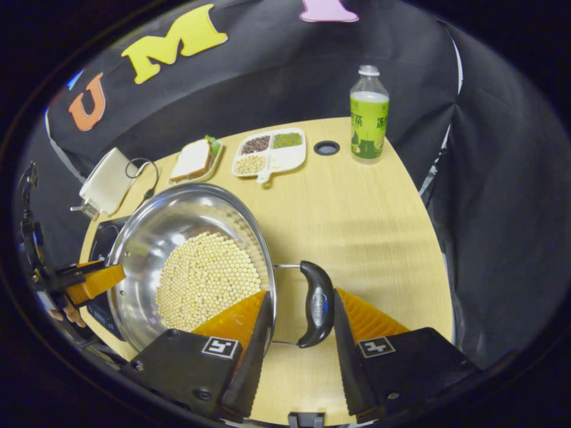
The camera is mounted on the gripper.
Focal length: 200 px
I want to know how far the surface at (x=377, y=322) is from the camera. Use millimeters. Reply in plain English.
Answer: The surface at (x=377, y=322) is at a depth of 85mm.
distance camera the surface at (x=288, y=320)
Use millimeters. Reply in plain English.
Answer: The camera's distance to the surface at (x=288, y=320) comes out to 217mm.
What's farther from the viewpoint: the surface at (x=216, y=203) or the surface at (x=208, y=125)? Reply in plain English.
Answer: Comparing the surface at (x=216, y=203) with the surface at (x=208, y=125), the object at greater depth is the surface at (x=208, y=125).
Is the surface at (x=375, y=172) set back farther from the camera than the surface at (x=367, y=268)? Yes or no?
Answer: Yes.
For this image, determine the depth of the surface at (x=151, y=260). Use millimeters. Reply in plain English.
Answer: From the lens, the surface at (x=151, y=260) is about 250mm away.
